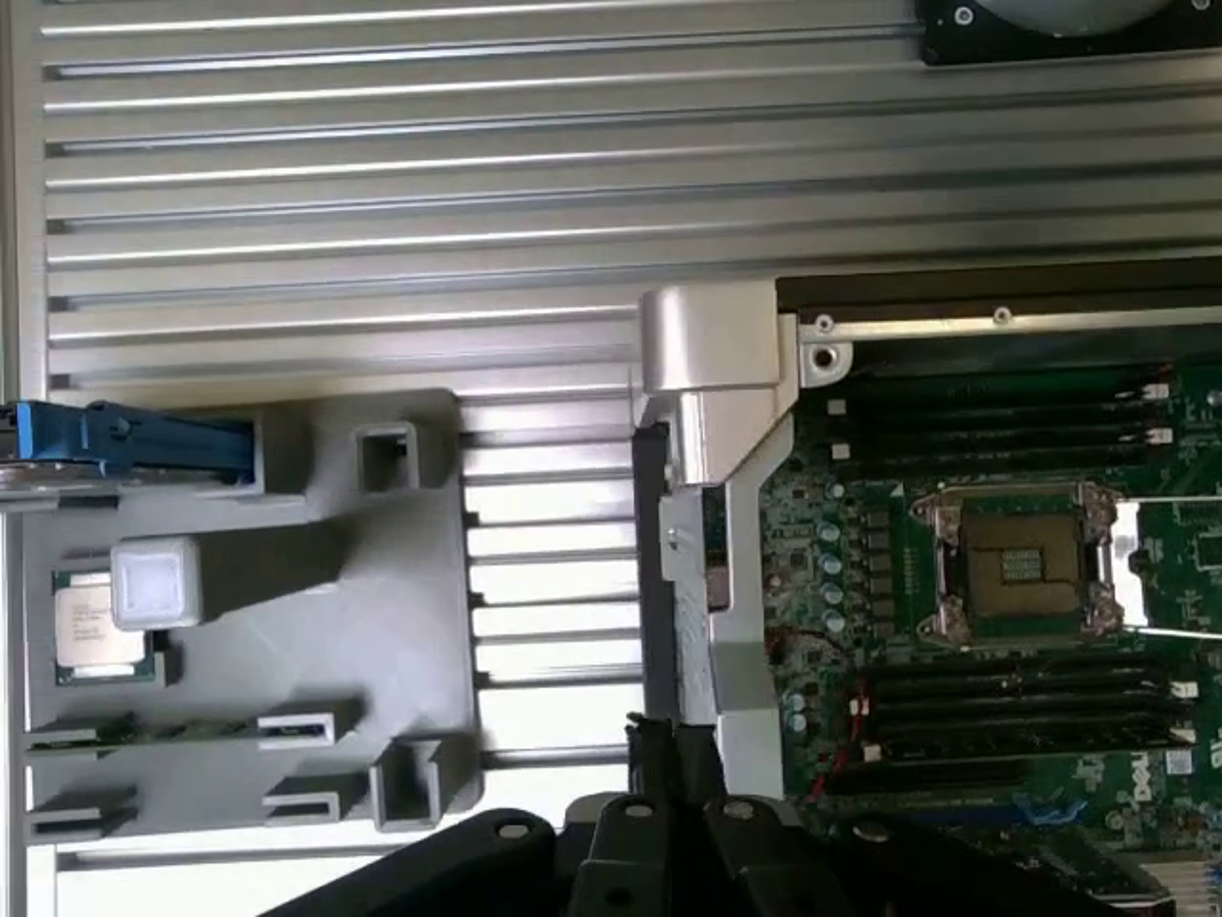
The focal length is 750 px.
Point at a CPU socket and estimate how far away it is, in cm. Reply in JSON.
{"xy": [1024, 572], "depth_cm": 35.4}
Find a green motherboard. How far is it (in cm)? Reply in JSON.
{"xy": [990, 545], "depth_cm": 35.4}
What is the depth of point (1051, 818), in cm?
35.1
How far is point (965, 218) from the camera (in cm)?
37.7
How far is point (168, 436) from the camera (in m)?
0.277
